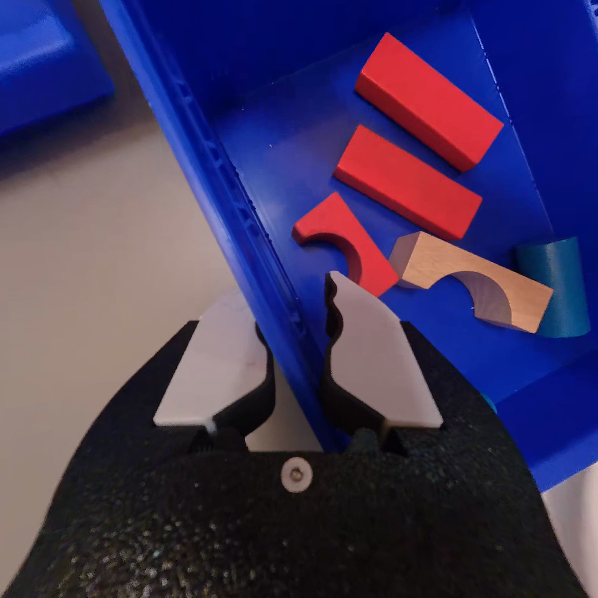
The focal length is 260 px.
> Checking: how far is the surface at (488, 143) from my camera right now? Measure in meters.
roughly 0.156 m
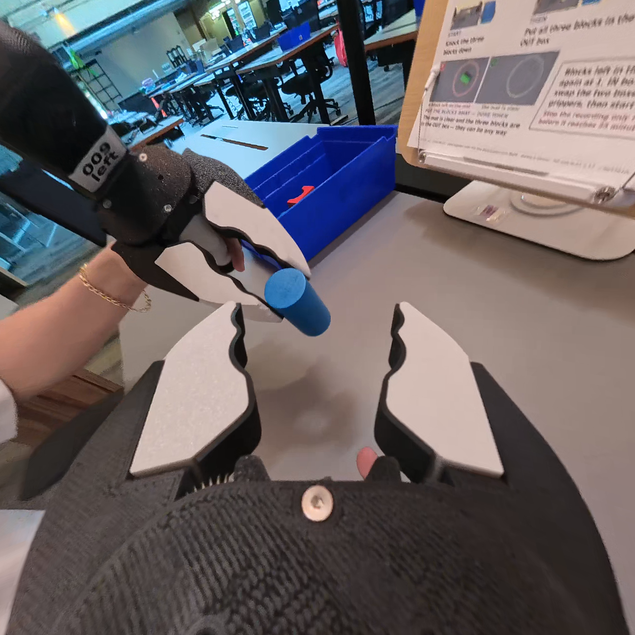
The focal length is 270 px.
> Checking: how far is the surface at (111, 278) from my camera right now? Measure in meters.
roughly 0.260 m
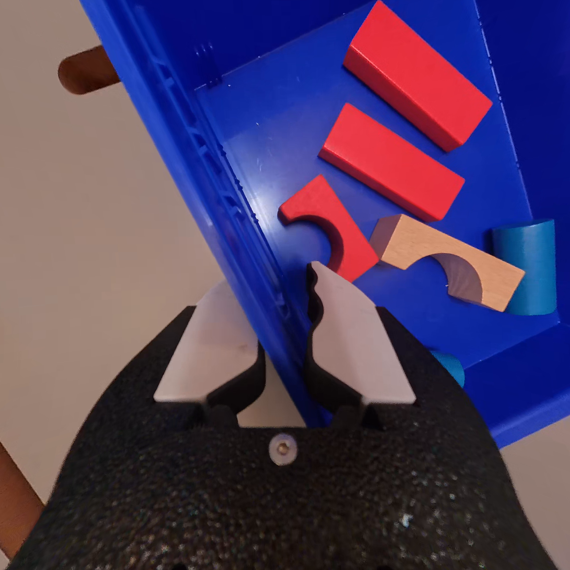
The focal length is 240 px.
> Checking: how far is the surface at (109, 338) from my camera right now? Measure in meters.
roughly 0.168 m
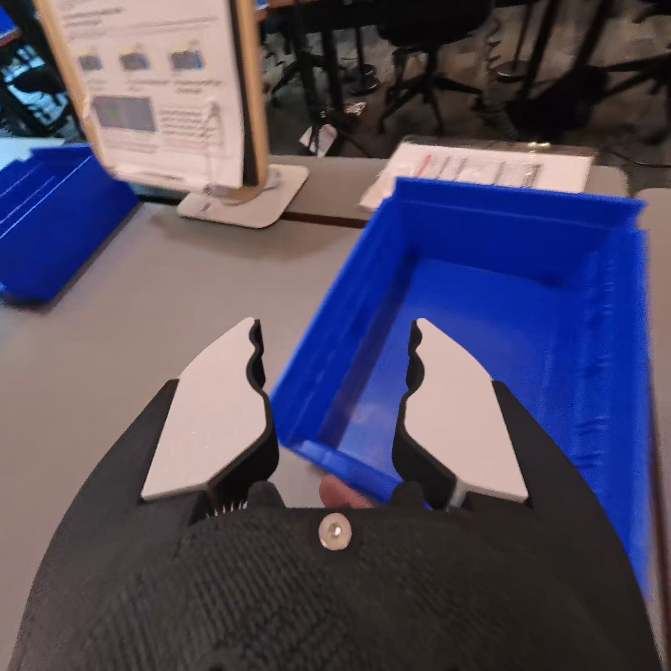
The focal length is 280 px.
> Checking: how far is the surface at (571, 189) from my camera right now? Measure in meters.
roughly 0.382 m
